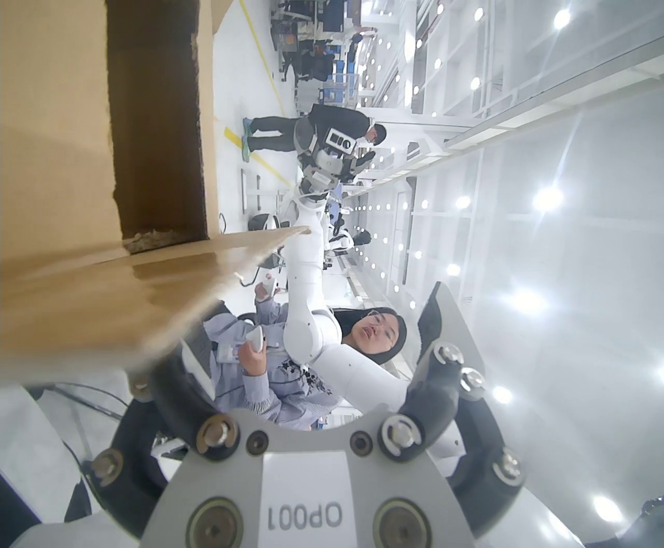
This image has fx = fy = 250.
pixel (373, 93) depth: 7.35 m
Distance (pixel (296, 368), pixel (373, 93)): 8.86 m
estimated 3D distance, pixel (308, 403) to pixel (257, 136): 3.47 m
depth at pixel (409, 17): 5.78 m
